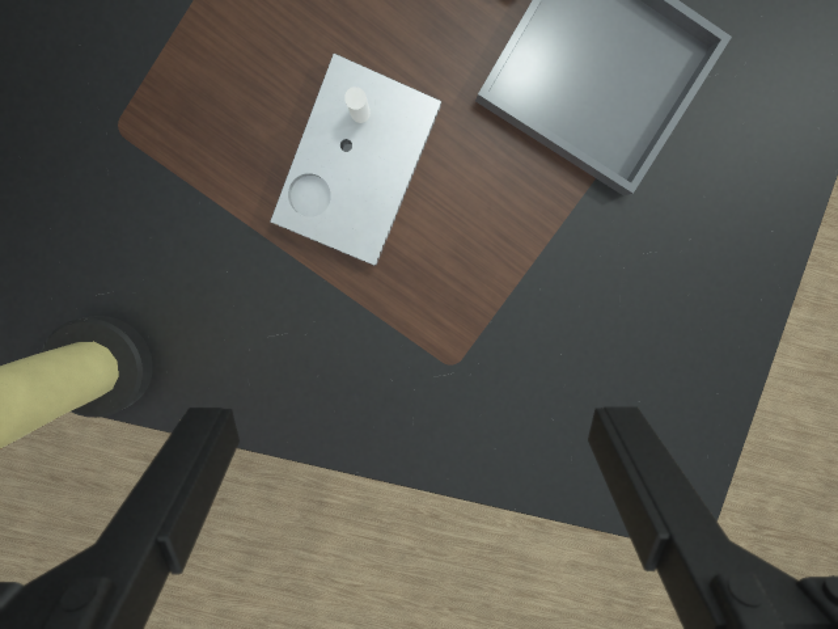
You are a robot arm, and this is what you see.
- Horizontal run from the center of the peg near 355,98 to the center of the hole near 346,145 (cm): 2.9 cm
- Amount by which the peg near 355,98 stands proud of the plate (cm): 3.8 cm
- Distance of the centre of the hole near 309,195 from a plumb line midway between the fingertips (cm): 12.4 cm
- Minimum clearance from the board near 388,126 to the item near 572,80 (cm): 3.1 cm
